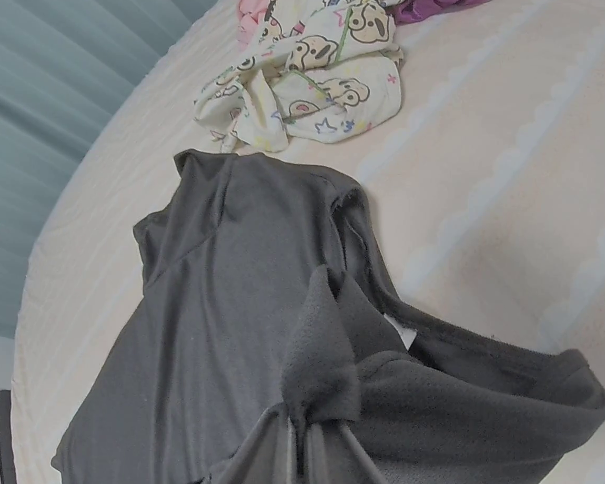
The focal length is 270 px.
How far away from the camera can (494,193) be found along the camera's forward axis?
146 millimetres

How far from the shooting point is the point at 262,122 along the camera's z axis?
23.5 cm

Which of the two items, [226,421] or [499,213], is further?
[226,421]

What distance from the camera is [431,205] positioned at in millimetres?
164

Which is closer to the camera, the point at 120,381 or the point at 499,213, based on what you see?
the point at 499,213

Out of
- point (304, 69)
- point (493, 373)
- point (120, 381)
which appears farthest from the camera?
point (120, 381)

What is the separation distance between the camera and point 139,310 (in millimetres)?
258

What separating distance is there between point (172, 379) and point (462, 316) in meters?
0.230

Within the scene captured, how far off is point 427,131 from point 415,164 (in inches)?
1.22

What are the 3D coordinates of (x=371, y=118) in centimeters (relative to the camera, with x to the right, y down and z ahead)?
(5.3, -9.6, 19.9)

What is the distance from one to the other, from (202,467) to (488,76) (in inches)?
14.87

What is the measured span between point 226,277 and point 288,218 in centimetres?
7.3

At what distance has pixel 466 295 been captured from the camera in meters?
0.135

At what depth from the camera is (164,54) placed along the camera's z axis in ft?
3.571

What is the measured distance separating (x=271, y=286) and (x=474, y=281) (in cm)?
13.1

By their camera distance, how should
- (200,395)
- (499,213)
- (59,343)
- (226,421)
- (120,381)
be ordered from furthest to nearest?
(59,343) > (120,381) > (200,395) > (226,421) > (499,213)

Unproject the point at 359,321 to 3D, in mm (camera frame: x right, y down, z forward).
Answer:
(28, 38, 128)

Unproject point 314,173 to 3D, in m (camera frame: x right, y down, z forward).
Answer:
(0.009, -0.051, 0.202)

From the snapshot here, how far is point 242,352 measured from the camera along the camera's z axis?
18.4cm

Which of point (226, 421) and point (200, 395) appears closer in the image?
point (226, 421)

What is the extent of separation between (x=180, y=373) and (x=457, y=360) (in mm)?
210

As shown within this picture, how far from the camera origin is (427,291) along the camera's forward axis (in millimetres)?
147

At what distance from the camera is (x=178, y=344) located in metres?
0.219
